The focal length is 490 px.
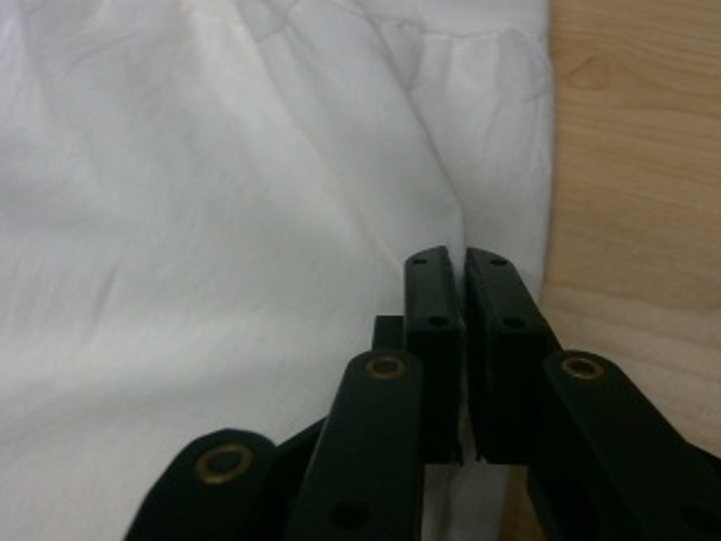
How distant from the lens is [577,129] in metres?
0.13

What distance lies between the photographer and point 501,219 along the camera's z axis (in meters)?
0.11

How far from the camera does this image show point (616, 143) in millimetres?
126

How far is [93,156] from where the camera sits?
150 mm

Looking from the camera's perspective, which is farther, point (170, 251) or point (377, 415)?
point (170, 251)

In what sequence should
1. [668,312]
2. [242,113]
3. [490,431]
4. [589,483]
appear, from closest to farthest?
[589,483]
[490,431]
[668,312]
[242,113]

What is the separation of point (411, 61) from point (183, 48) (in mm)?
82

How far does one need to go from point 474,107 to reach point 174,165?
8.4 centimetres

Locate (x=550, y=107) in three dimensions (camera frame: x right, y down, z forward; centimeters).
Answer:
(5.1, -4.3, 12.6)

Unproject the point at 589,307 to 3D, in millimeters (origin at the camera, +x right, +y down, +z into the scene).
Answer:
(53, 9, 108)

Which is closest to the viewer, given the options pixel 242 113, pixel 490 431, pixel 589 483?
pixel 589 483

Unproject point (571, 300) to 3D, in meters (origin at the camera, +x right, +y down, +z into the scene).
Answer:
(0.049, 0.007, 0.110)

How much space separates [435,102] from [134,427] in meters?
0.11

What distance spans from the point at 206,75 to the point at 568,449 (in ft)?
0.51

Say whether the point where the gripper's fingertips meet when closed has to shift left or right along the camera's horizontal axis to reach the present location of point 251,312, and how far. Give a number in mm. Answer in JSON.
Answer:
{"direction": "left", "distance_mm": 43}

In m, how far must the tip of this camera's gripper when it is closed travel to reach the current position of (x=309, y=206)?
0.04

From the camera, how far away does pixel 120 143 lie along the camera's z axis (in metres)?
0.15

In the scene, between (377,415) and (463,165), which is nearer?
(377,415)

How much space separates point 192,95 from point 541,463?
0.14m

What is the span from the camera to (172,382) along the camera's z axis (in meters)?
0.10

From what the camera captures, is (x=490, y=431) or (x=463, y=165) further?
(x=463, y=165)

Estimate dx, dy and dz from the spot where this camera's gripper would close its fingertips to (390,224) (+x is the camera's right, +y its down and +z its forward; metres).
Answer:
(-0.012, -0.017, 0.001)

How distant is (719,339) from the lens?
0.328 feet

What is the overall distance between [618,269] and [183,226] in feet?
0.35

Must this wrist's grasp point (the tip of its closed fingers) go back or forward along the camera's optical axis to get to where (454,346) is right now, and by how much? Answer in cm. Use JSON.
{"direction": "back", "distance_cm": 3.6}

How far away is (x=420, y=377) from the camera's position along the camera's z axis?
2.66 inches

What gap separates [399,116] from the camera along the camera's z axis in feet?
0.42
